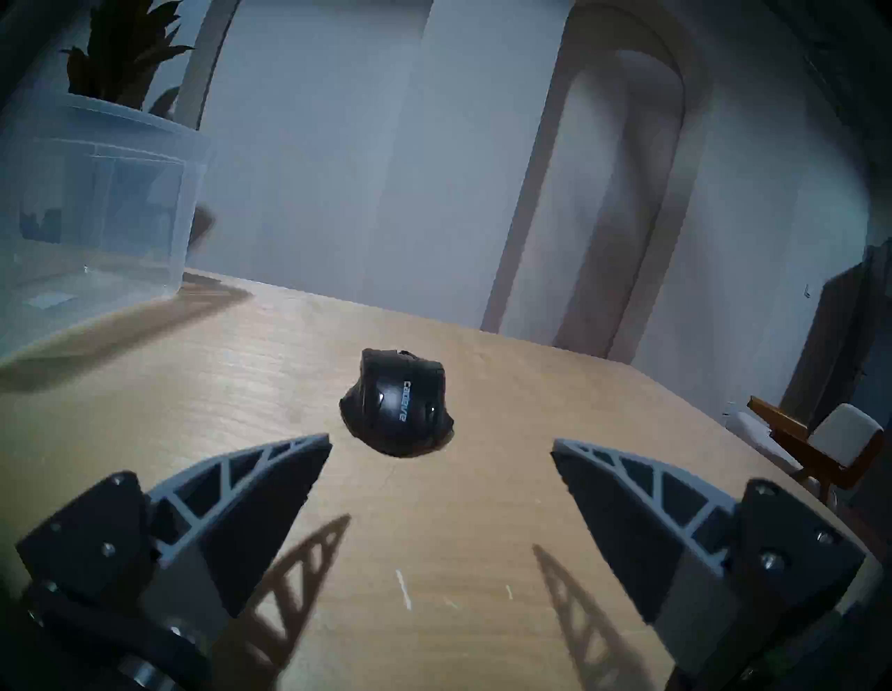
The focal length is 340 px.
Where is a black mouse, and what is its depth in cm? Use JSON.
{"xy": [399, 402], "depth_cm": 19.8}
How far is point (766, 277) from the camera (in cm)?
159.2
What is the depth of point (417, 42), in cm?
118.8
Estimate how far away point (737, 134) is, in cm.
131.7
